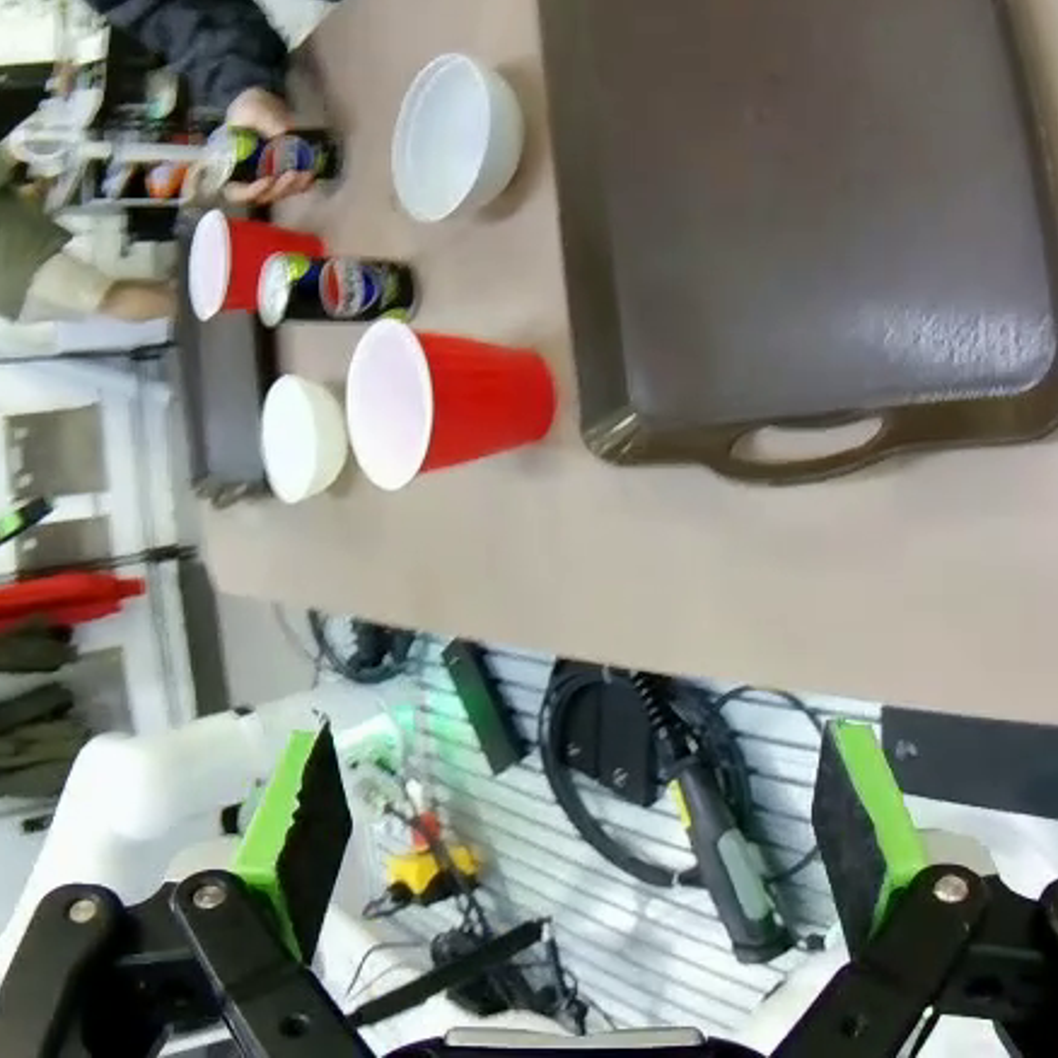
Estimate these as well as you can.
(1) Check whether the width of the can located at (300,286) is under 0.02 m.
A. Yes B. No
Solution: B.
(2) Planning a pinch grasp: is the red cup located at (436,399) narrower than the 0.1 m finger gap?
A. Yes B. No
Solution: A.
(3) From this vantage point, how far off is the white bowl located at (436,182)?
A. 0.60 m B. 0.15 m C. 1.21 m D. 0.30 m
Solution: A.
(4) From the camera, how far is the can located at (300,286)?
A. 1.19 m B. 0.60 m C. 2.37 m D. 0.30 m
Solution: B.
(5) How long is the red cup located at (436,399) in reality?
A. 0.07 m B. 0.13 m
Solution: B.
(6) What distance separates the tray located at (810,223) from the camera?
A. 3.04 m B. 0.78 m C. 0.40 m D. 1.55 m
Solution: C.
